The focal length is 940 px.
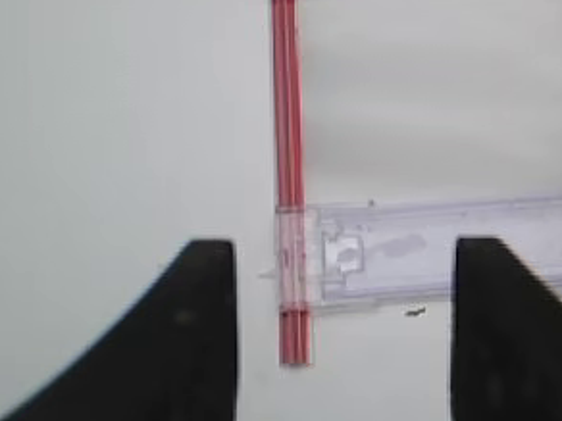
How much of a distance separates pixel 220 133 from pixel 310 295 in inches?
2.98

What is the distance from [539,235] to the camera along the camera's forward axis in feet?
1.15

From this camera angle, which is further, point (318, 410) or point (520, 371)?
point (318, 410)

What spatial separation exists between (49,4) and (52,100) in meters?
0.05

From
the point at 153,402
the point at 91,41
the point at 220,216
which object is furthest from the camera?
the point at 91,41

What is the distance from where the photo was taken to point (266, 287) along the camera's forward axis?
35.9cm

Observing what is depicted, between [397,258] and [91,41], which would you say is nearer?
[397,258]

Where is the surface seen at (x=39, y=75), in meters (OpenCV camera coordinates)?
(-0.101, -0.057, 0.398)

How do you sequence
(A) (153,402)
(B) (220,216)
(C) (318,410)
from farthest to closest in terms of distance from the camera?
1. (B) (220,216)
2. (C) (318,410)
3. (A) (153,402)

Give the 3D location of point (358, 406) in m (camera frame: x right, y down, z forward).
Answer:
(0.028, 0.068, 0.342)

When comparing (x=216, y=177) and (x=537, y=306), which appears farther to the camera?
(x=216, y=177)

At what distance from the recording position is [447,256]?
1.161 ft

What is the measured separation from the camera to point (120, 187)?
378 millimetres

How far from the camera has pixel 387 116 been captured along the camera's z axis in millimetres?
374

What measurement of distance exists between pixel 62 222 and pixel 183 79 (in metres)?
0.07

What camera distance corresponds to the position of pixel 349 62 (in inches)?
15.10

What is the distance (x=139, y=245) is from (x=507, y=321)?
0.29 metres

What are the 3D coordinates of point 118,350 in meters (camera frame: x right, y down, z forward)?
(-0.015, 0.013, 0.091)

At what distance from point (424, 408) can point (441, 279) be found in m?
0.05

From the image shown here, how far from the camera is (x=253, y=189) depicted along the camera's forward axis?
0.37 metres

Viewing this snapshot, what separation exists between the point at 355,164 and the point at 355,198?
0.047 feet

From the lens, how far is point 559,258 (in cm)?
34.8

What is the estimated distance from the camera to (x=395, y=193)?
1.194 feet
